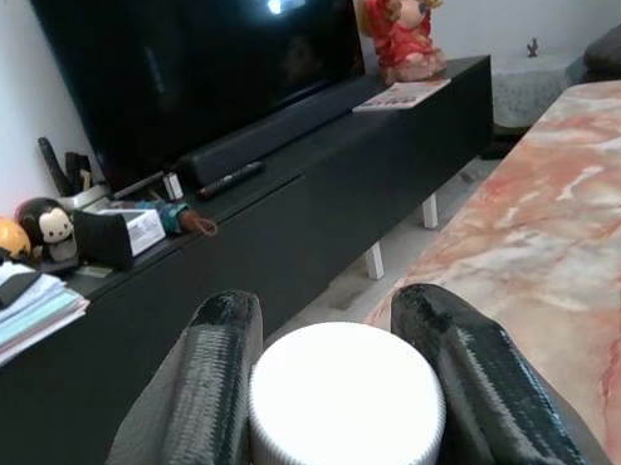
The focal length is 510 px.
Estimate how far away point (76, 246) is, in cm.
104.1
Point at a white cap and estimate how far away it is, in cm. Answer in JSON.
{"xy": [348, 402], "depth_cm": 7.0}
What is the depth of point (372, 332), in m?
0.080
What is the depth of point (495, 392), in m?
0.064
